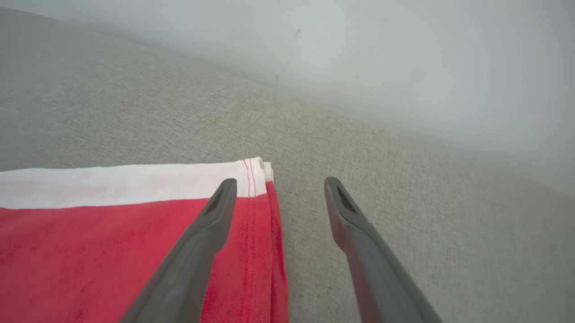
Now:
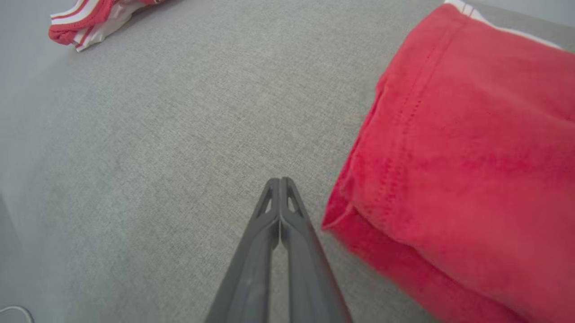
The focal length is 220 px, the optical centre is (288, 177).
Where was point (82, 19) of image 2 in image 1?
out of view
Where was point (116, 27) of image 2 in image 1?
out of view
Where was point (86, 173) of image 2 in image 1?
out of view
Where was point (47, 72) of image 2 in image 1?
out of view
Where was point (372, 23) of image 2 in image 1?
[55, 126]
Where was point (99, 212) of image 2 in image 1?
out of view
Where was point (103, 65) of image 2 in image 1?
out of view
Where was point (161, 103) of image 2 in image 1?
out of view
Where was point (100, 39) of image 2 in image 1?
out of view
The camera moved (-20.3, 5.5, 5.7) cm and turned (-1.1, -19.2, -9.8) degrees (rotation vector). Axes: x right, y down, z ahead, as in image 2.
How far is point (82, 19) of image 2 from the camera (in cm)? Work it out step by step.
In image 1: out of view, so can't triangulate
Estimated depth ≈ 25.3 cm
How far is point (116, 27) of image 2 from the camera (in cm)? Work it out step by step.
In image 1: out of view, so can't triangulate
Estimated depth ≈ 28.6 cm
